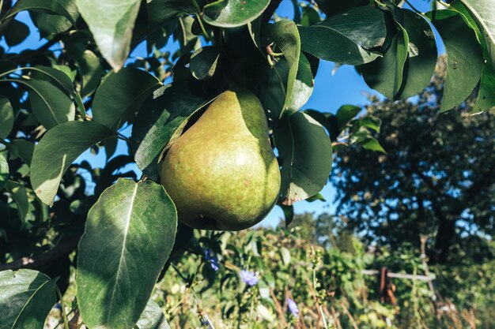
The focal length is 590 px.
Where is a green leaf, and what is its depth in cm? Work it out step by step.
Position in the image: (458, 57)
Edge pixels: (452, 10), (462, 101)
Size in the image = sqrt((462 - 452)**2 + (101 - 10)**2) = 92 px
Physical size ~ 6.6 cm
Depth = focal length * physical size / size in the image = 590 * 6.6 / 92 = 42.3 cm
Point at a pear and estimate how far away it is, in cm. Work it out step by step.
Position in the image: (224, 166)
Edge pixels: (208, 228), (243, 89)
Size in the image = sqrt((243 - 208)**2 + (228 - 89)**2) = 143 px
Physical size ~ 9.3 cm
Depth = focal length * physical size / size in the image = 590 * 9.3 / 143 = 38.4 cm
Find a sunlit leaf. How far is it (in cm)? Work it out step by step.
Position in the image: (62, 154)
Edge pixels: (32, 188), (90, 121)
Size in the image = sqrt((90 - 32)**2 + (188 - 121)**2) = 89 px
Physical size ~ 6.2 cm
Depth = focal length * physical size / size in the image = 590 * 6.2 / 89 = 41.1 cm
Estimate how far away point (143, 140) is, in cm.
41.0
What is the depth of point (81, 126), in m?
0.420
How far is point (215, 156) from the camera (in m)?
0.376
